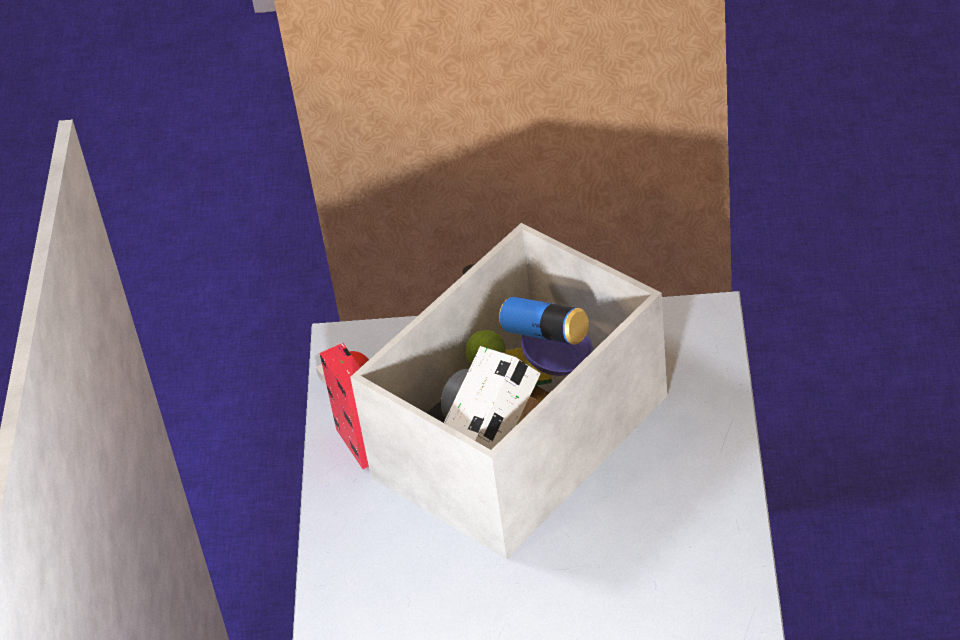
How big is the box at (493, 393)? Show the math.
Physical span ~ 12.7 cm
Edge pixels: (472, 439), (512, 356)
Apparent span = sqrt((512 - 472)**2 + (439 - 356)**2) = 92 px
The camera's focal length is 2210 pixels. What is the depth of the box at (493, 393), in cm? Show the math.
Distance = focal length * physical span / apparent span = 2210 * 12.7 / 92 = 305.1 cm
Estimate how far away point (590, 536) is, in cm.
314.4
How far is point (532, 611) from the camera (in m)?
3.062
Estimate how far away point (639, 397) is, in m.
3.244
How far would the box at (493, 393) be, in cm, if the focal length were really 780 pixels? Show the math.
Distance = focal length * physical span / apparent span = 780 * 12.7 / 92 = 107.7 cm
